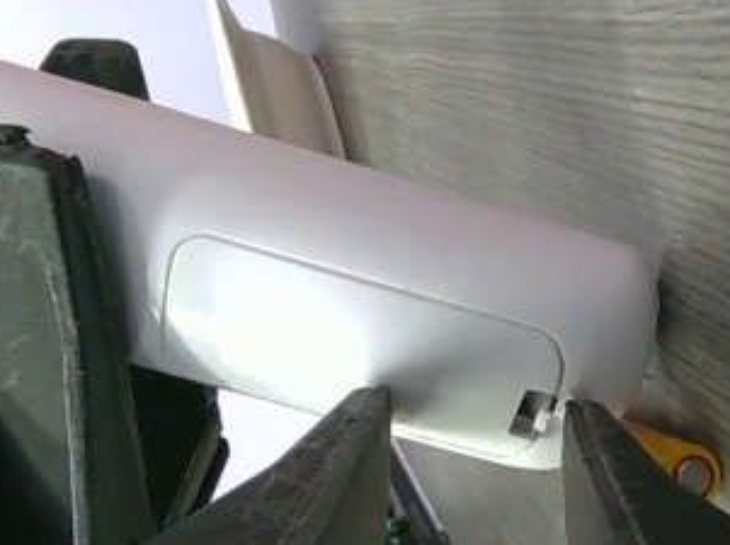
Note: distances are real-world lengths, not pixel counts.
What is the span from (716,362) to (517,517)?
0.16 m

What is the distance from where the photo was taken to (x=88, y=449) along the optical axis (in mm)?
146

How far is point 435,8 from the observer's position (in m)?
0.24

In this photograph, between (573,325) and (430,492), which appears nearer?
(573,325)

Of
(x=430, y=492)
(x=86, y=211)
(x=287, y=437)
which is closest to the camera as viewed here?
(x=86, y=211)

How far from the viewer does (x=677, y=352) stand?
14.7cm

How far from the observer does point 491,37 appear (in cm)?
20.4

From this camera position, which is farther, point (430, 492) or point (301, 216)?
point (430, 492)

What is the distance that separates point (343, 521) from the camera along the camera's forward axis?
0.10m

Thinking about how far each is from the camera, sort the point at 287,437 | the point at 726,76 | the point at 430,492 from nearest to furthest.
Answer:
the point at 726,76 < the point at 430,492 < the point at 287,437

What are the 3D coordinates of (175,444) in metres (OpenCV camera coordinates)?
(-0.037, 0.034, 0.192)

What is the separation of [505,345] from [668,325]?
0.094 feet

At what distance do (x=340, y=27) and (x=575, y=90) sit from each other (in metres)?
0.23

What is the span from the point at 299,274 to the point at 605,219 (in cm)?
5.7

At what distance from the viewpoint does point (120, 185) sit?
0.467 ft

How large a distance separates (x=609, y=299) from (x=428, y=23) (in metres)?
0.13

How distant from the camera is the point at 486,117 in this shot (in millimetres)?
220

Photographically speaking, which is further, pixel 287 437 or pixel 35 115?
pixel 287 437

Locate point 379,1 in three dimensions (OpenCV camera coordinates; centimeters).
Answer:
(0.5, -8.5, 30.3)

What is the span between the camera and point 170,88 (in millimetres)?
673

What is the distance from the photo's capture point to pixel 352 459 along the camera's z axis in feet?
0.37

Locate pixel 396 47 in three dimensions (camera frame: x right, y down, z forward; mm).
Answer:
(10, -69, 295)

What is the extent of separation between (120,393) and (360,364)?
3.7cm
